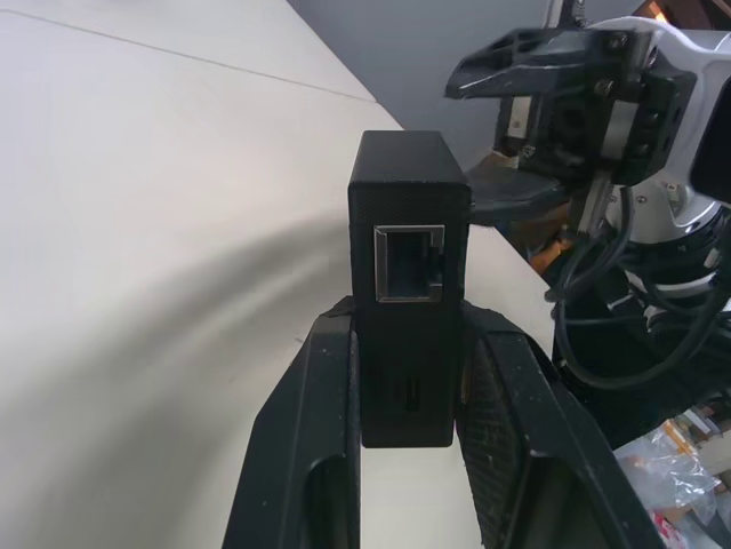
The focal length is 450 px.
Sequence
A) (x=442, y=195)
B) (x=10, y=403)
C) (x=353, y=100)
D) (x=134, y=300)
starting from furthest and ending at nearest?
(x=353, y=100), (x=134, y=300), (x=10, y=403), (x=442, y=195)

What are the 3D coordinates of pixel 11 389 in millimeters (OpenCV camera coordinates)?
(-108, 34, 136)

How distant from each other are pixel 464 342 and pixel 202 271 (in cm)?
17.1

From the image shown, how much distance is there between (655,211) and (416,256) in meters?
0.236

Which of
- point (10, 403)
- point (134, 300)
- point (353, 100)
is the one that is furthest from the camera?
point (353, 100)

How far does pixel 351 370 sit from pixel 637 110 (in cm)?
14.4

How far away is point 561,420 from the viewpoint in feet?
0.204

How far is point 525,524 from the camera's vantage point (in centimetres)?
6.4

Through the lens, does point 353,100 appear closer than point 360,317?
No

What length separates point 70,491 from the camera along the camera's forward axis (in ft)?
0.421

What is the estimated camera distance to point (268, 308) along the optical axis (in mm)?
239

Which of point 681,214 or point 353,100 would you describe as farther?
point 353,100

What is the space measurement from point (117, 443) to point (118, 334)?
0.044 m

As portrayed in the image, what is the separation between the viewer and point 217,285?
0.224 meters

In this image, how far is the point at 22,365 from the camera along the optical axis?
0.142 metres

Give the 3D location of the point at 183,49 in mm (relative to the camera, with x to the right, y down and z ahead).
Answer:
(-148, -185, 363)

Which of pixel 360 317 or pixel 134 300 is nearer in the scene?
pixel 360 317

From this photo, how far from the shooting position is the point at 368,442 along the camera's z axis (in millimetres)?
94

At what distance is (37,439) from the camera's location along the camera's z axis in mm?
131

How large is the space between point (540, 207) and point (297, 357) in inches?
4.64

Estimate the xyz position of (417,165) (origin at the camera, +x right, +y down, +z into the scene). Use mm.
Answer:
(10, -22, 88)

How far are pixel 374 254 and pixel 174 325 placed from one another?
0.460 feet

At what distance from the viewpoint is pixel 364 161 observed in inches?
3.62
